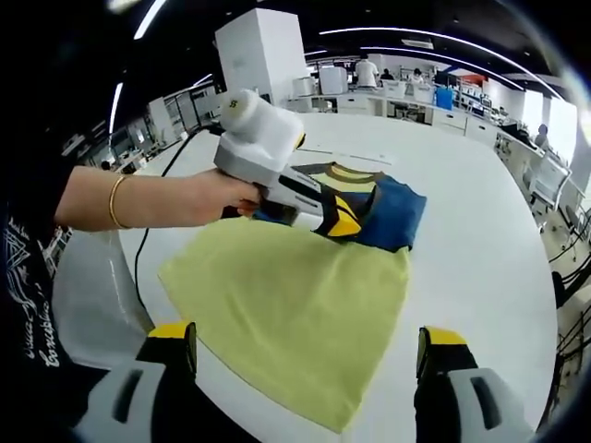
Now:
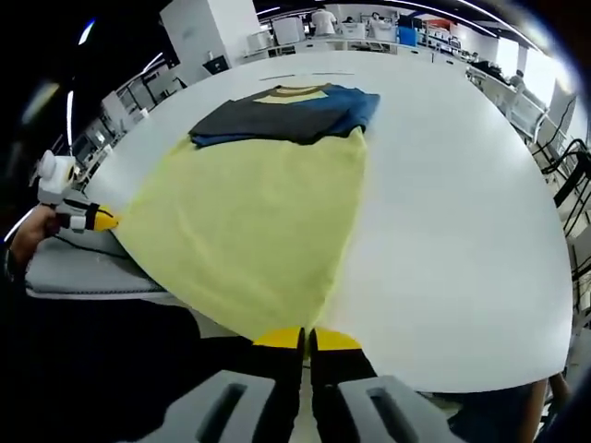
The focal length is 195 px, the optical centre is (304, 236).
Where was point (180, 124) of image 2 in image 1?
hidden
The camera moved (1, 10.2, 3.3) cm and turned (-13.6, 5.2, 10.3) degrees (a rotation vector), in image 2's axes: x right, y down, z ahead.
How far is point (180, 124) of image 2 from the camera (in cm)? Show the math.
Match in image 1: hidden, so can't triangulate
Depth by eye ~ 39.1 cm
